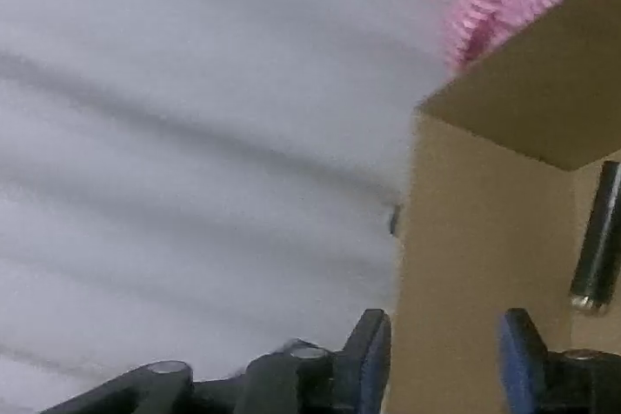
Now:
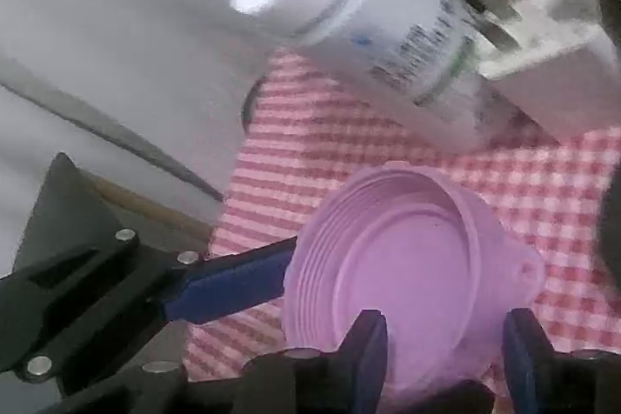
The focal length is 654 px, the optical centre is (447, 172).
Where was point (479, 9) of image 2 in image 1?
out of view
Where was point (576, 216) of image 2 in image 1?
out of view
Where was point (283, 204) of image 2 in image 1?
out of view
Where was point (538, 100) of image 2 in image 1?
out of view
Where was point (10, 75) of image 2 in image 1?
hidden
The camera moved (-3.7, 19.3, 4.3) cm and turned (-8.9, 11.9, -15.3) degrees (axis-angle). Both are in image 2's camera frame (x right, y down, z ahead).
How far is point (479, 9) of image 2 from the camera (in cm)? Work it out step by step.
Same point in image 1: out of view, so can't triangulate
Depth by eye ≈ 25.2 cm
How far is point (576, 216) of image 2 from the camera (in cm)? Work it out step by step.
Same point in image 1: out of view, so can't triangulate
Depth by eye ≈ 21.3 cm
